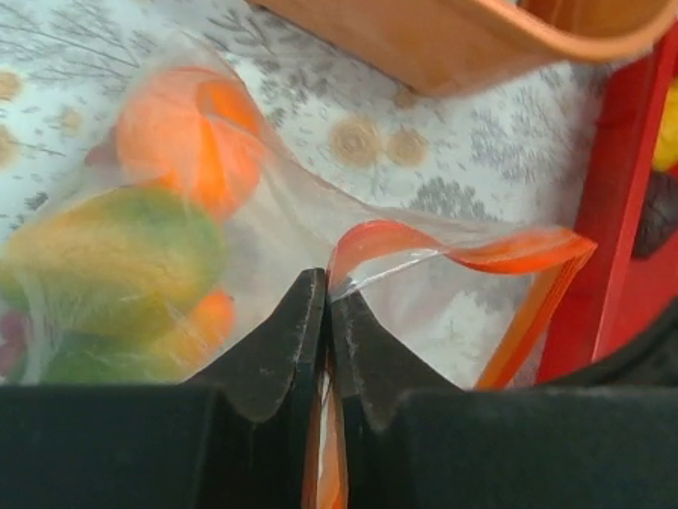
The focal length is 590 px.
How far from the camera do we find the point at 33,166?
0.363m

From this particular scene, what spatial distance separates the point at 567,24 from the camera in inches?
15.07

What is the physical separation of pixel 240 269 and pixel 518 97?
273 mm

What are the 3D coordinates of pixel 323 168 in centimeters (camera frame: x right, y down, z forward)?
(-1.1, -6.2, 41.9)

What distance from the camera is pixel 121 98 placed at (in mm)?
379

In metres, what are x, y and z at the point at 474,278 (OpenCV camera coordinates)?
(0.103, 0.018, 0.454)

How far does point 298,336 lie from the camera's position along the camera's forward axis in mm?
100

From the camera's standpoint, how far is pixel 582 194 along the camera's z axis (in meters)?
0.484

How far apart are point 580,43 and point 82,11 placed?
11.99 inches

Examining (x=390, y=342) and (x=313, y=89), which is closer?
(x=390, y=342)

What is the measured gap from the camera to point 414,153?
1.448 feet

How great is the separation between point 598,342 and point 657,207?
0.117 meters

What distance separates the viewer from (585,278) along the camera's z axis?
438 mm

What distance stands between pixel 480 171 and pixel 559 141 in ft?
0.262

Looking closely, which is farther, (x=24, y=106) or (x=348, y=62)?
(x=348, y=62)

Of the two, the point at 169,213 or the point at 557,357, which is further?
the point at 557,357

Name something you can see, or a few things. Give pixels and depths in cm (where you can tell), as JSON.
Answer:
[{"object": "bag", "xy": [165, 225], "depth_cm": 31.9}, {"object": "orange-red zipper", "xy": [467, 256]}, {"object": "mango", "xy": [112, 259]}]

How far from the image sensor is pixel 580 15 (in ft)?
1.223
